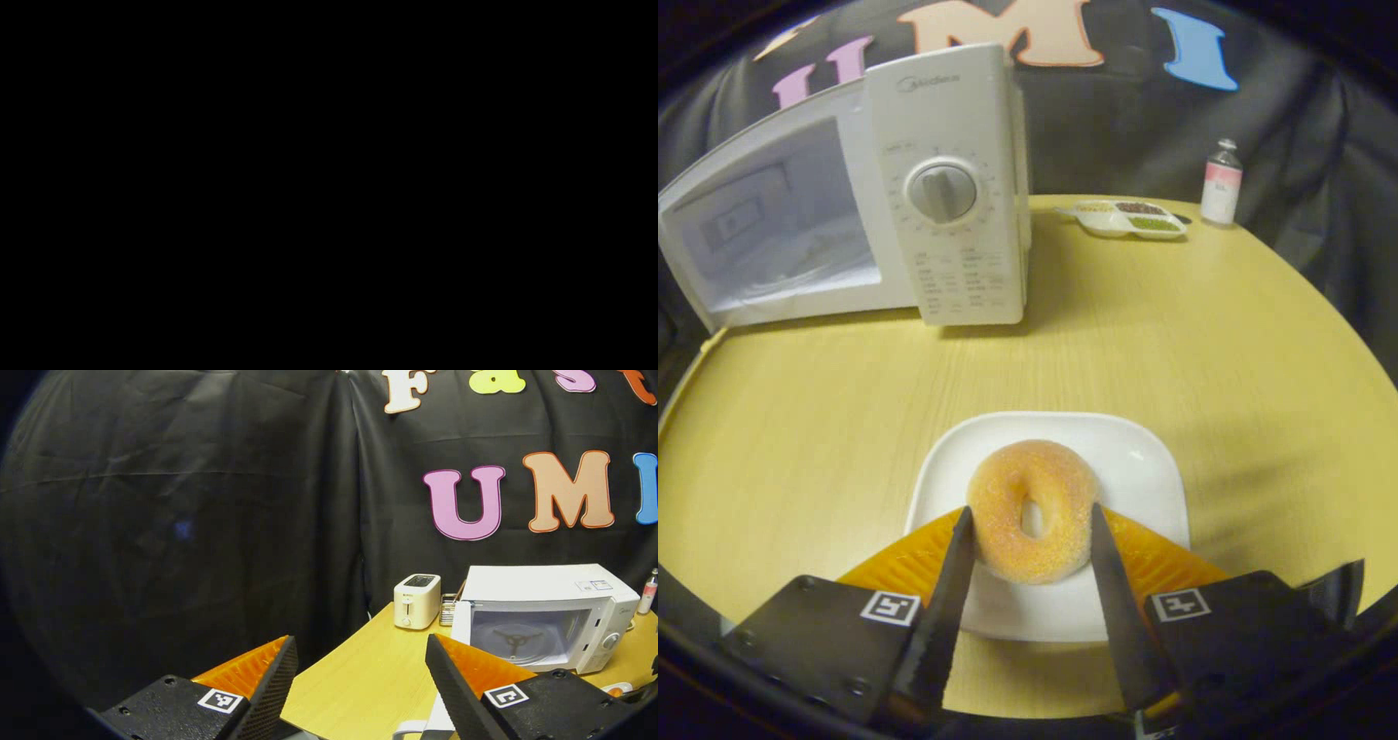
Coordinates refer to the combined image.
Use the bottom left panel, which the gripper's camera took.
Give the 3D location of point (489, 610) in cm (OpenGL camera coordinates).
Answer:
(27.9, -12.2, -36.4)

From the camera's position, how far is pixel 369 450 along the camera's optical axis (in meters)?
0.941

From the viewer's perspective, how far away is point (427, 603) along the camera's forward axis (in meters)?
0.626

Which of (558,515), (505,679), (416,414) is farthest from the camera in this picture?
(416,414)

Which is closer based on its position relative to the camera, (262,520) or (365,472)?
(262,520)

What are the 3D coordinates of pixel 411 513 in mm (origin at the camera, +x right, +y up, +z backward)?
(310, 175, -882)

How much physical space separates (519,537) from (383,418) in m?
0.770

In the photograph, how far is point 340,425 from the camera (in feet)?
3.008

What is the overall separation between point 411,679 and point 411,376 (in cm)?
123.7

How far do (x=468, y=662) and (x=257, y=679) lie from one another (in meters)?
0.102

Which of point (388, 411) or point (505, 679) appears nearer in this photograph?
point (505, 679)

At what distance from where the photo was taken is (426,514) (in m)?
0.847

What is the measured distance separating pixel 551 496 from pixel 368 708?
2.851ft

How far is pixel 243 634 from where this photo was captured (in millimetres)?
645

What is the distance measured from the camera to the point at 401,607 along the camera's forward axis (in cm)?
65.2

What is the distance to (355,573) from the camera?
102.8cm

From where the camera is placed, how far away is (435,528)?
838 mm
